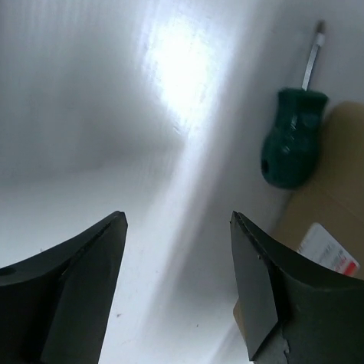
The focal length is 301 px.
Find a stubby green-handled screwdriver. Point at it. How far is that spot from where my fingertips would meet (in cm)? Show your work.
Where the fingertips would meet: pixel (177, 218), depth: about 14.9 cm
Stubby green-handled screwdriver: pixel (291, 138), depth: about 17.5 cm
Ahead = object depth - fingertip depth = 17.5 - 14.9 = 2.6 cm
Right of the fingertips: about 6.5 cm
Down from the fingertips: about -4.3 cm
Distance = sqrt(ahead^2 + right^2 + down^2) = sqrt(2.6^2 + 6.5^2 + (-4.3)^2) = 8.2 cm
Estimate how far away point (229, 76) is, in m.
0.169
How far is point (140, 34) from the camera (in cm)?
14.6
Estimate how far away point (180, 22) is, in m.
0.149
